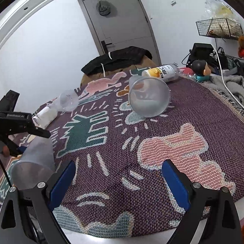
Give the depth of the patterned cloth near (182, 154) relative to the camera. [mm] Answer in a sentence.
The distance between the camera and the patterned cloth near (182, 154) comes out to 149 millimeters.
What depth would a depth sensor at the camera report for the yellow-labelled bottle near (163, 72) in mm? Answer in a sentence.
The range from the camera to the yellow-labelled bottle near (163, 72) is 342 millimeters.
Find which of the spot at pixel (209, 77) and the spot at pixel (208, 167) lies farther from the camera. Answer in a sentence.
Given the spot at pixel (209, 77) and the spot at pixel (208, 167), the farther one from the lens is the spot at pixel (209, 77).
